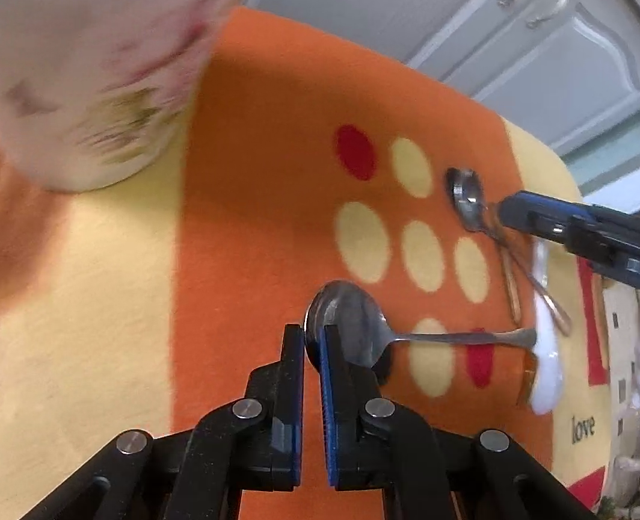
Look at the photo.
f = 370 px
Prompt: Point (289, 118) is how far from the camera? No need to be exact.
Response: The camera is 19 centimeters from point (289, 118).

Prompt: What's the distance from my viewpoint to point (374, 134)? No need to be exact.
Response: Depth: 21 centimeters.

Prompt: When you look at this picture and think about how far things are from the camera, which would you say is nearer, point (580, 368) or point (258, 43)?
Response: Looks like point (258, 43).

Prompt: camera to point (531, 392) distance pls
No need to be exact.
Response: About 21 centimeters from the camera.

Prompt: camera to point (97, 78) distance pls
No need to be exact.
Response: Close to 7 centimeters.

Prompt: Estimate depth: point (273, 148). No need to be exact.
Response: Around 18 centimeters.

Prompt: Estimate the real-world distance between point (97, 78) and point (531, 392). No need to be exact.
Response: They're about 28 centimeters apart.

